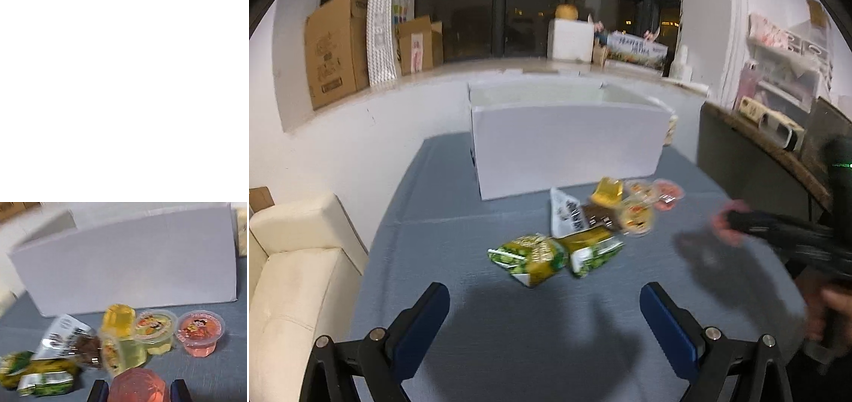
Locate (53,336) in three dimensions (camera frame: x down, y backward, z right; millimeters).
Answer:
(40, -264, -83)

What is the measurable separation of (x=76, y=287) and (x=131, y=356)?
13.6cm

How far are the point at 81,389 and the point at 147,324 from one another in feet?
0.303

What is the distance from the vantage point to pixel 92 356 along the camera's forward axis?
0.765ft

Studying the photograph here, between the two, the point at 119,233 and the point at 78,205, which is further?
the point at 78,205

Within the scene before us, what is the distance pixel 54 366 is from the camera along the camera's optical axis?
8.68 inches

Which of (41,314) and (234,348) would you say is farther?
(41,314)

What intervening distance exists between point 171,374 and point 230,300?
0.121m

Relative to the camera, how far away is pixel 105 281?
287mm

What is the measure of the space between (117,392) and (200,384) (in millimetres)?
105

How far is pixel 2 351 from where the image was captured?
1.045 ft

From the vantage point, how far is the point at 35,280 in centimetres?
31.3

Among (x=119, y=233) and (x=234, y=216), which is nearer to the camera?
(x=119, y=233)

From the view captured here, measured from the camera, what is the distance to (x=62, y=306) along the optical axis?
33.3 cm

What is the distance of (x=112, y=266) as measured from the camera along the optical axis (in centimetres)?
27.2

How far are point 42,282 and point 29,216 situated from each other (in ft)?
1.424

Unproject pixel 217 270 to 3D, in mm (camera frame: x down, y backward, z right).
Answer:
(-36, -241, 102)

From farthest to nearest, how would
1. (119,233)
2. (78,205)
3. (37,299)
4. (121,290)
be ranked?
(78,205)
(37,299)
(121,290)
(119,233)

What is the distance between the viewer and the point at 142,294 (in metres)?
0.287

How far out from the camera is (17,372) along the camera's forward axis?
228 millimetres

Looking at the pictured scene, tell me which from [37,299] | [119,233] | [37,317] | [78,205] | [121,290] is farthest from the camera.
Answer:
[78,205]

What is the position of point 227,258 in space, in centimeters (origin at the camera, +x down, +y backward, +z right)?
(-4.9, -22.9, 10.9)

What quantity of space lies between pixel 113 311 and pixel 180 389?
0.163m
